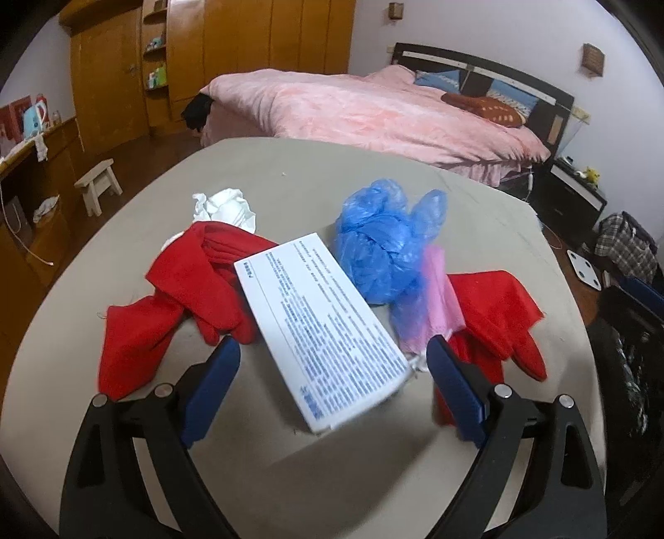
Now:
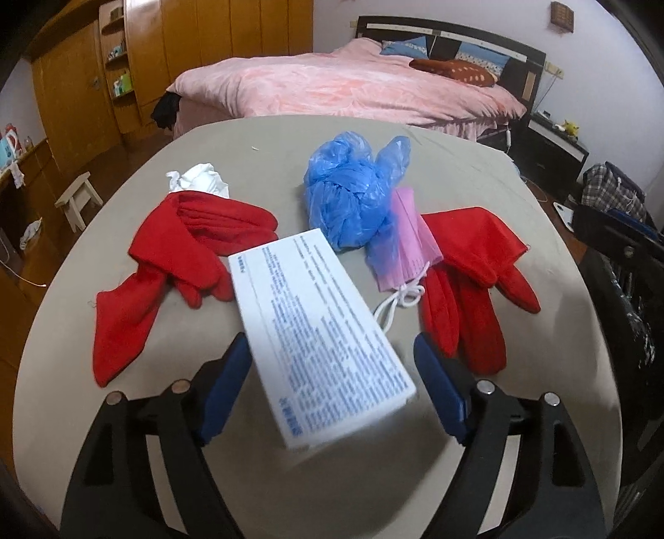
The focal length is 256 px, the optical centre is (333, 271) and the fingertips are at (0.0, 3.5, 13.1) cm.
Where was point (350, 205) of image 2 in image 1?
[383, 265]
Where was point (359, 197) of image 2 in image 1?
[392, 256]
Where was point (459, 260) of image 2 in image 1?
[479, 329]
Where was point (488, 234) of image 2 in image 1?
[509, 301]
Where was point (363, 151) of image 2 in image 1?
[399, 201]
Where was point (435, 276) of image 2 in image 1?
[455, 343]
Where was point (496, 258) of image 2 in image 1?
[513, 326]
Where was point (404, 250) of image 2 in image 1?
[428, 315]
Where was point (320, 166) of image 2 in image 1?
[354, 213]
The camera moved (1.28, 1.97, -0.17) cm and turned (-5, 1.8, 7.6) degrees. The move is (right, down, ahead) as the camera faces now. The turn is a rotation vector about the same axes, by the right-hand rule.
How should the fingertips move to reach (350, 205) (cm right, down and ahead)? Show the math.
Match in image 1: (383, 265)
Lens distortion: small
Corrected for the turn = (383, 265) rotated by (5, -1.8, -7.6) degrees = (372, 237)
Shift in y = 237 − 205 = 32 px
Pixels from centre = 237 − 271 = -34 px
Depth = (focal length × move down − pixels from centre × move ahead) ÷ shift = (256 × 1.97 − (-34) × (-0.17)) ÷ 32 = (504.32 − 5.78) ÷ 32 = 498.54 ÷ 32 = 15.6 cm
Right of the camera ≈ 1.1 cm
Down from the camera ≈ -4.2 cm
From the fingertips = (right, down, depth) − fingertips = (1.1, -4.2, 15.6) − (0.0, 3.5, 13.1) = (1.1, -7.7, 2.5) cm
Is that point where the fingertips would close? no
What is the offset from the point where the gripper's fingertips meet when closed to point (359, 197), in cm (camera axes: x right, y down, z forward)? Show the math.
Match in image 1: (392, 256)
Lens distortion: too large to triangulate
Estimated depth ≈ 15.5 cm
Right of the camera ≈ 1.6 cm
Down from the camera ≈ -4.7 cm
From the fingertips = (right, down, depth) − fingertips = (1.6, -4.7, 15.5) − (0.0, 3.5, 13.1) = (1.6, -8.2, 2.4) cm
Is that point where the fingertips would close? no
